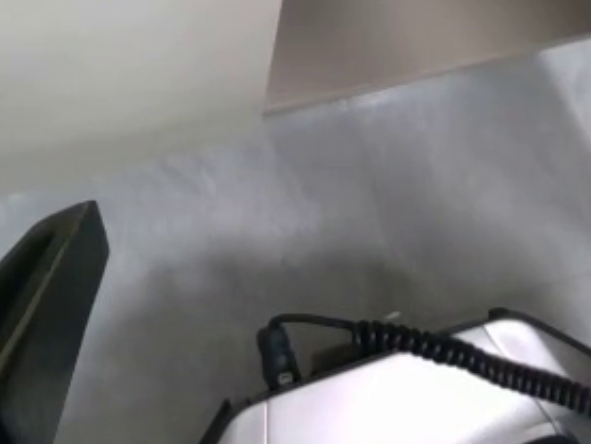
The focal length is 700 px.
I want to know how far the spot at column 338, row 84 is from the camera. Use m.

The spot at column 338, row 84 sits about 0.679 meters away.

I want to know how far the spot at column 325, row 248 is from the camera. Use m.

The spot at column 325, row 248 sits about 0.774 meters away.

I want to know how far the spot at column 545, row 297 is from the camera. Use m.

The spot at column 545, row 297 sits about 0.794 meters away.

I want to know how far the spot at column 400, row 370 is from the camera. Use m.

The spot at column 400, row 370 sits about 0.508 meters away.

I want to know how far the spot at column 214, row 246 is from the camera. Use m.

The spot at column 214, row 246 sits about 0.756 meters away.

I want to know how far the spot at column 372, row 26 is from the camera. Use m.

The spot at column 372, row 26 sits about 0.686 meters away.

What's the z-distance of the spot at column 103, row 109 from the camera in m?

That's 0.515 meters.

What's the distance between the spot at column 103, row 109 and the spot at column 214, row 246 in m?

approx 0.269 meters

